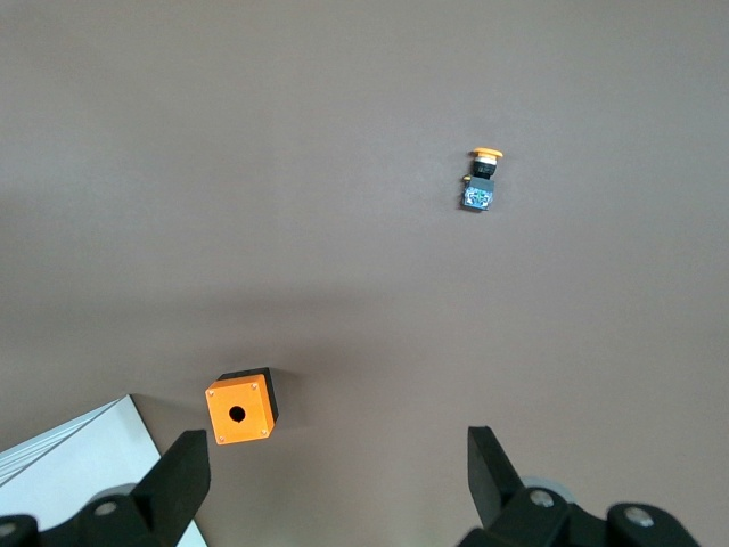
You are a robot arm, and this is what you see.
The spot at pixel x=149, y=165 and the cabinet at x=68, y=466: which one is nearer to the camera?
A: the cabinet at x=68, y=466
B: the spot at pixel x=149, y=165
Answer: A
How far away does the spot at pixel x=523, y=472 sit from the point where this was shot?
A: 64 cm
B: 42 cm
Answer: A
How far away does the spot at pixel x=652, y=245 sit from the point where this was shot?
A: 60 cm
B: 110 cm
Answer: A
Judge whether the orange-capped button at x=481, y=180 lies more than 40 cm away from the camera.
A: Yes
B: No
Answer: A
distance from camera to the spot at pixel x=332, y=192?
A: 60 cm
B: 30 cm
Answer: A
Compute the depth of the spot at pixel x=352, y=67 in camera coordinates.
A: 135 cm
B: 89 cm
C: 58 cm
Answer: C
Tell me the distance from the viewpoint to the spot at pixel x=687, y=92.
A: 57 cm
B: 93 cm
C: 151 cm
Answer: A
distance from camera to the spot at pixel x=388, y=269?
A: 43 cm
B: 61 cm
C: 30 cm
D: 21 cm
Answer: B
